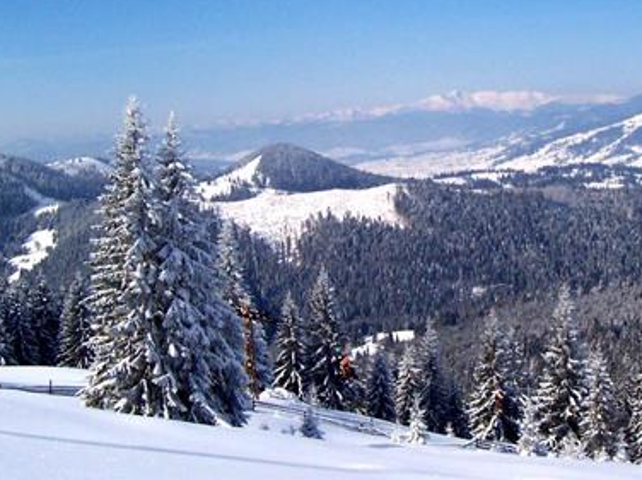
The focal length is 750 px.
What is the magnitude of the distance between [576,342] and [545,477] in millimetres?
32517

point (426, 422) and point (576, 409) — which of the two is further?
point (426, 422)

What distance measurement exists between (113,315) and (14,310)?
137ft

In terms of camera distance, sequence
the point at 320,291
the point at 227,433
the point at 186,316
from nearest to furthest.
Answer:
the point at 227,433
the point at 186,316
the point at 320,291

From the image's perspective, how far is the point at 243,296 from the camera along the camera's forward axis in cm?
4985

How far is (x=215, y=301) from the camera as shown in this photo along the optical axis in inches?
1130

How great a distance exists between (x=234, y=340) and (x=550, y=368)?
22.3 meters

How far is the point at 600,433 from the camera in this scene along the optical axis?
4243 cm

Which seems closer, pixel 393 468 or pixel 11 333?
pixel 393 468

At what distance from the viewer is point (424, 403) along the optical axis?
6476 cm

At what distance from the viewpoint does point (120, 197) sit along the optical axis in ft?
91.8

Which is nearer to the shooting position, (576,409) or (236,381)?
(236,381)

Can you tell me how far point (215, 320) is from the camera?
2798 centimetres

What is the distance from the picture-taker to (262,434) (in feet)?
57.0

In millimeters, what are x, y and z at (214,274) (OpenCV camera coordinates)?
(-3921, 1242, 28503)

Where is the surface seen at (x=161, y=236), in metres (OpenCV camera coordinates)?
(-5.64, -0.15, 27.42)

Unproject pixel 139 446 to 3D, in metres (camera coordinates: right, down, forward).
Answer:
(-2.90, 3.31, 12.69)

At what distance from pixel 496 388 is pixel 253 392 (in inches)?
671

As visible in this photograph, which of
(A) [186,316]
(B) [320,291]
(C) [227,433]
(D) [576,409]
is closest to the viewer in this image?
(C) [227,433]

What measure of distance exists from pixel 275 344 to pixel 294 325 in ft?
23.0

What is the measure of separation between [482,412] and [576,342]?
11186 millimetres

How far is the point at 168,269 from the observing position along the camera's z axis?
26629mm

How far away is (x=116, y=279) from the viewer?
28.2m
